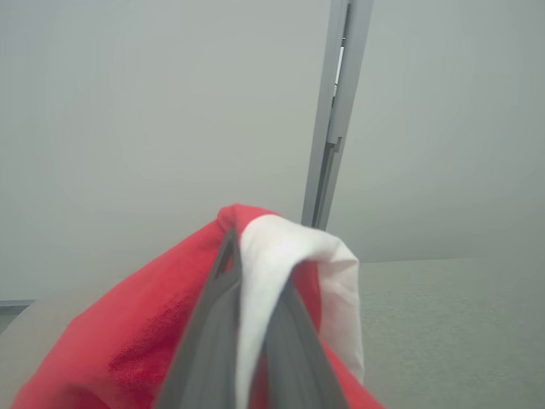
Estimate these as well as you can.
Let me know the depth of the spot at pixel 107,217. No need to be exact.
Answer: 594 mm
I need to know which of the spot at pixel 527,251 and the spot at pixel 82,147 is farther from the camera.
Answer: the spot at pixel 527,251
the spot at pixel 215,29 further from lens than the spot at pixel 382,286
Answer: yes
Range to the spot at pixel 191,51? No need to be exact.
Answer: 480 mm
